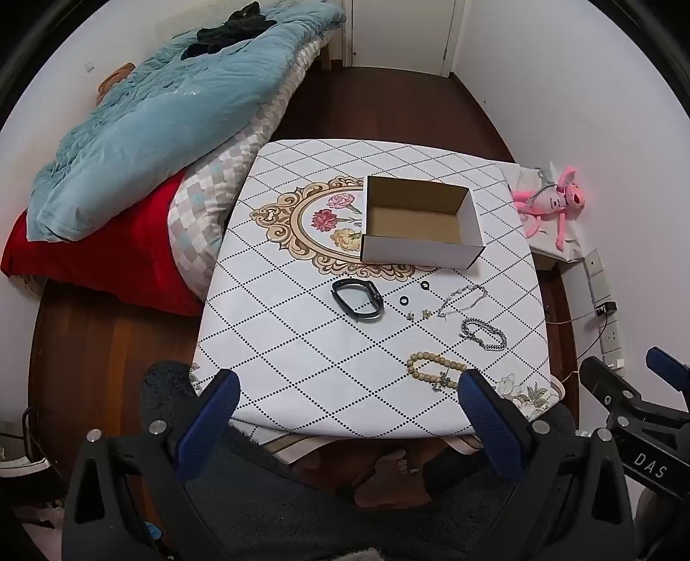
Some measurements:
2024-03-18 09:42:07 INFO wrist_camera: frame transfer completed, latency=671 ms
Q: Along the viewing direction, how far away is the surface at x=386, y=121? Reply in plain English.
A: Measured from the camera, the surface at x=386, y=121 is 1.26 m away.
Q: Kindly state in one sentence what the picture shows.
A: The picture shows a wide-angle view, past gripper jaws, of small accessories and an open box on a patterned tablecloth in a bedroom.
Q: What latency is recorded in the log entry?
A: The recorded latency is 671 ms.
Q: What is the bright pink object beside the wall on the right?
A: A stuffed toy.
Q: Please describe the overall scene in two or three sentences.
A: The photo shows a bedroom with a dark wooden floor, in which a cloth-covered table holds an open box, a black wristband and several pieces of jewellery. An unmade bed with blue bedding stands to the left, and a pink stuffed toy lies near the wall on the right. Gripper parts with dark blue pads appear along the lower edge, and a person's bare foot is visible below the table.
